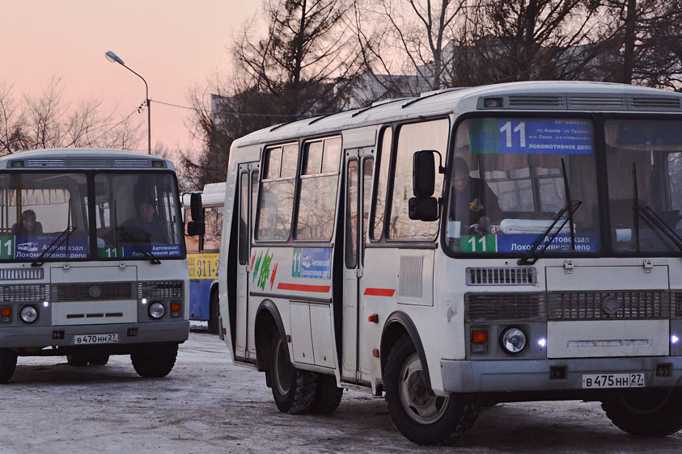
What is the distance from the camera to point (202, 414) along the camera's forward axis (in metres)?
12.8

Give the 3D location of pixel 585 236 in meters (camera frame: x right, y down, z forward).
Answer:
(1.82, 0.07, 9.65)

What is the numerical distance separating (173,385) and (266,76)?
3054 centimetres

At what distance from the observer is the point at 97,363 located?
19.9 metres

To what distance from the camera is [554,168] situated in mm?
9652

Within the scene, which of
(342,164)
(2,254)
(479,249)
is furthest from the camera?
(2,254)

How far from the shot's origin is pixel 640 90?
10.0 meters

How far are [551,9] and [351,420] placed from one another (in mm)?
19918

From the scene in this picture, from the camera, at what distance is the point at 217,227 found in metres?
28.6

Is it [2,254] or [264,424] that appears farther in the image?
[2,254]

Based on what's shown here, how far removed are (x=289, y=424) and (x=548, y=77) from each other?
1789 cm

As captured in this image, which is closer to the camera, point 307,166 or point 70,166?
point 307,166

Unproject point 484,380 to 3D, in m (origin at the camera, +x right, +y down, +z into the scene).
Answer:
(1.03, 1.10, 9.36)

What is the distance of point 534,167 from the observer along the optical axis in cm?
960

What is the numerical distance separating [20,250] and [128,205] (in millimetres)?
1435

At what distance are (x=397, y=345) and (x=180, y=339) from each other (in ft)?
21.5

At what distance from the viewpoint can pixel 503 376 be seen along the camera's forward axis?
9.39 metres

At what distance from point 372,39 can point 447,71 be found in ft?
35.4

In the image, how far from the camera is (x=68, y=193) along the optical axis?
16320 millimetres

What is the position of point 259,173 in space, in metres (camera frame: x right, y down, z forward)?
(-0.87, -0.57, 13.99)

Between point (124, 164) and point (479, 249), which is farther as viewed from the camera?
point (124, 164)

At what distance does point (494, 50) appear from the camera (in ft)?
100

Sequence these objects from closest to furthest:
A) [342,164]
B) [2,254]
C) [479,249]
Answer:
[479,249] → [342,164] → [2,254]
